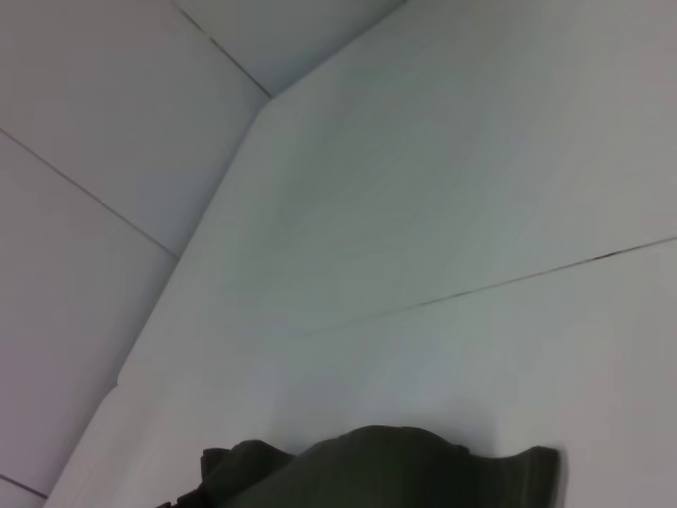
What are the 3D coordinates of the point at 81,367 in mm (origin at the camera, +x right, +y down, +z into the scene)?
(-368, 155, 907)

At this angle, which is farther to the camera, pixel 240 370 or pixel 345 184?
pixel 345 184

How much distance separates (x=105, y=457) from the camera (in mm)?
754

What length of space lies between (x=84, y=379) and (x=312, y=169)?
436 mm

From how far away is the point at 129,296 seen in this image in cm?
98.0

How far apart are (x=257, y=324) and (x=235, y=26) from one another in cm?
65.6

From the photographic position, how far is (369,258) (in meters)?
0.587

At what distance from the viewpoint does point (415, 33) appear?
0.870 metres

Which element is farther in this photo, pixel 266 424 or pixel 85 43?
pixel 85 43

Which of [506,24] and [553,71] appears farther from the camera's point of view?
[506,24]

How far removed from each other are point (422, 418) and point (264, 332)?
27.2cm

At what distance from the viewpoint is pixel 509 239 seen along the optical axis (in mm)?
461

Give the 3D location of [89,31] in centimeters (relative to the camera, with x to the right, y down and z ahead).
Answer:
(-39.9, -35.4, 101.4)

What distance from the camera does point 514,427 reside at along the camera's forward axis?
35.8 cm

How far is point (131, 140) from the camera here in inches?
40.82

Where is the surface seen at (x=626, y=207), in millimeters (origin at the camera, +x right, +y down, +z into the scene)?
(175, -31, 400)

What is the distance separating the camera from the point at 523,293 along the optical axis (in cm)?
41.8

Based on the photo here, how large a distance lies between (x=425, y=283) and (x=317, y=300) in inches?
5.58

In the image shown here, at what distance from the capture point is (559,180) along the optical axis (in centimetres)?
46.2

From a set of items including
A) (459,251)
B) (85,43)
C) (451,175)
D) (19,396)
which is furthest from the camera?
(85,43)

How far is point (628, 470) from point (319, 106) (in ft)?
2.519

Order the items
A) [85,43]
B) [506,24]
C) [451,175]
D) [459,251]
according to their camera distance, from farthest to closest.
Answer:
[85,43], [506,24], [451,175], [459,251]

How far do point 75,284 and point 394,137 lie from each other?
51.7 centimetres
